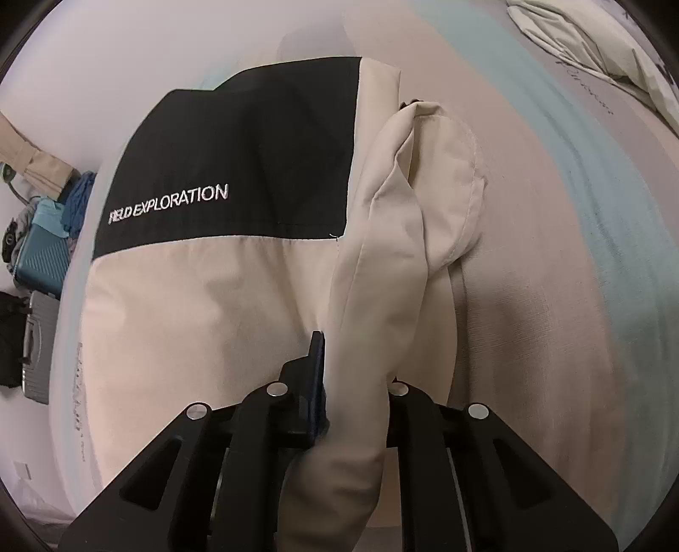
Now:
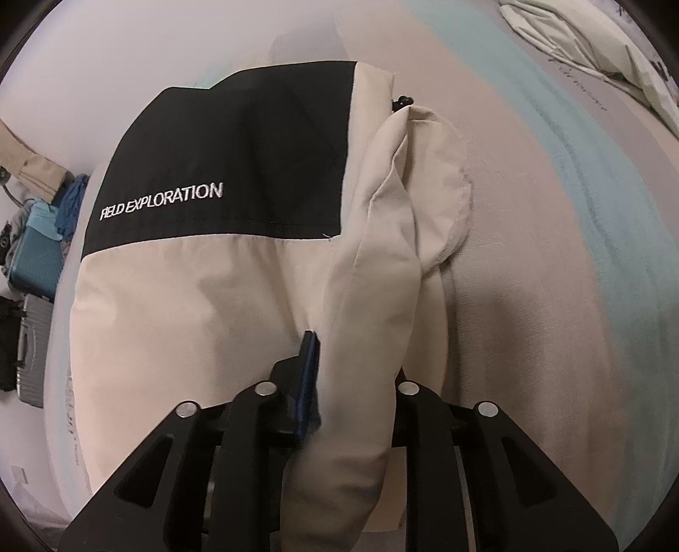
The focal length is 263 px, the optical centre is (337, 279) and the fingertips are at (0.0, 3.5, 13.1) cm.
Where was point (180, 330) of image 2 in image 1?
[188, 332]
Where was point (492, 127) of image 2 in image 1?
[497, 130]
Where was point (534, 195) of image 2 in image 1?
[538, 199]
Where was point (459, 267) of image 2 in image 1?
[469, 268]
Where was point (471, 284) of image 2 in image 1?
[480, 285]
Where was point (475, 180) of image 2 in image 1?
[485, 176]
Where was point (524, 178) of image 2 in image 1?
[528, 181]
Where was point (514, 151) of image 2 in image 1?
[518, 155]
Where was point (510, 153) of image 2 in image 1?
[515, 157]
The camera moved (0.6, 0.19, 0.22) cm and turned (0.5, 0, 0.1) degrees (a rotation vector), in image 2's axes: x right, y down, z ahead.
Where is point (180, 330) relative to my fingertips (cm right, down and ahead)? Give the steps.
Match in image 1: (188, 332)
Lens distortion: too large to triangulate
Depth ≈ 11.3 cm
Right of the camera ≈ -7.8 cm
Down from the camera ≈ 2.6 cm
Offset = (right, down, depth) − fingertips = (-7.8, 2.6, 11.3) − (0.0, 3.5, 13.1) = (-7.8, -0.9, -1.8) cm
Between the fingers? no
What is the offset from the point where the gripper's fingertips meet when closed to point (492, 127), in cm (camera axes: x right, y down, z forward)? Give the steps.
Match in image 1: (497, 130)
Lens distortion: too large to triangulate
Depth ≈ 17.0 cm
Right of the camera ≈ 13.6 cm
Down from the camera ≈ -13.3 cm
Offset = (right, down, depth) − fingertips = (13.6, -13.3, 17.0) − (0.0, 3.5, 13.1) = (13.6, -16.8, 3.9) cm
Between the fingers? no
